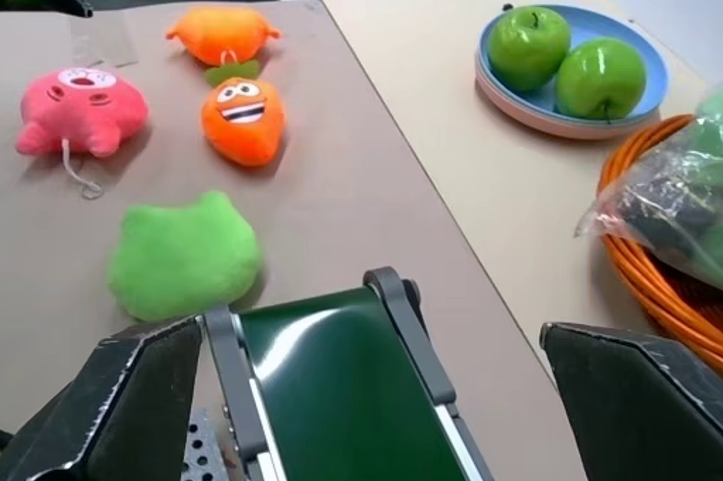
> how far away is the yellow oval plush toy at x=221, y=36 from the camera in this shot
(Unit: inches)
Approx. 20.5 inches
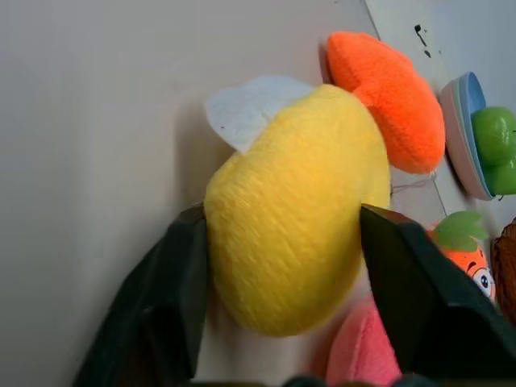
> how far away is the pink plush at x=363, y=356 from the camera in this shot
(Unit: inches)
Approx. 4.5 inches
